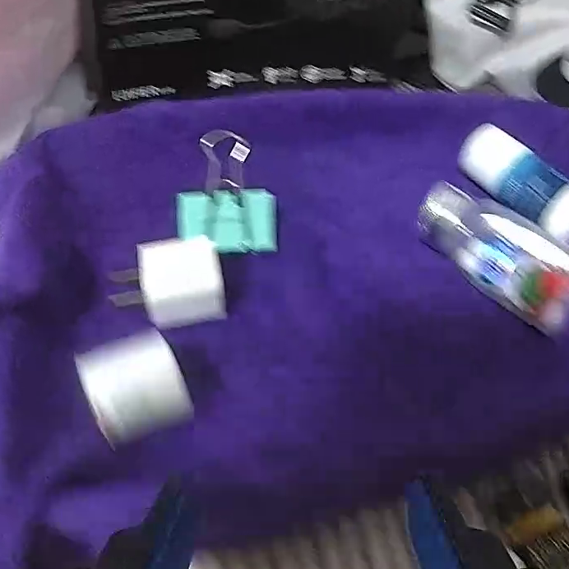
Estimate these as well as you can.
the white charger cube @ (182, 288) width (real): 3.1 centimeters.
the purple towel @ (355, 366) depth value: 19.5 centimeters.
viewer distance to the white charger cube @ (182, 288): 18.1 centimeters.
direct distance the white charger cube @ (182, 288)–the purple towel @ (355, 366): 7.2 centimeters.
